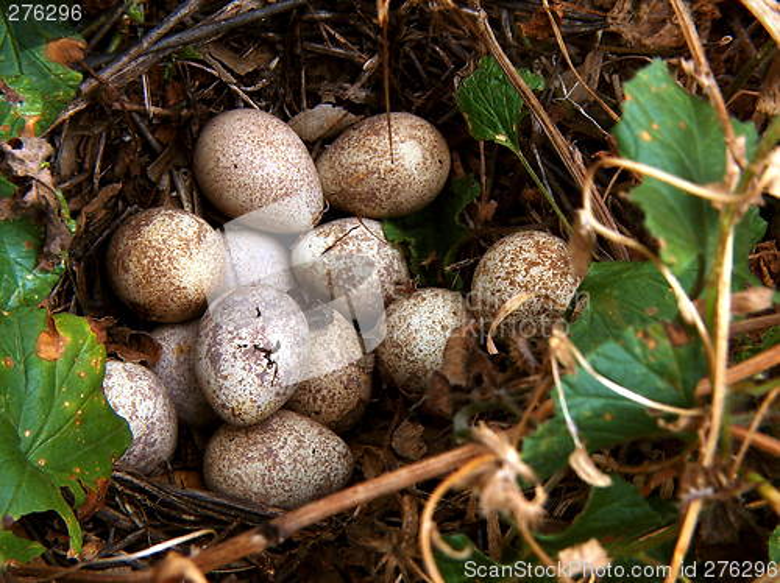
(1) distance the dried stalk seen at (546,127) and the brown speckled egg seen at (278,462)
Solution: 129 millimeters.
(2) Whats the length of the brown speckled egg seen at (278,462)
Solution: 45 millimeters.
(3) Width of the dried stalk seen at (546,127) please.
Solution: 3 millimeters.
(4) narrower than 14 millimeters, the brown speckled egg seen at (278,462)?
Solution: No.
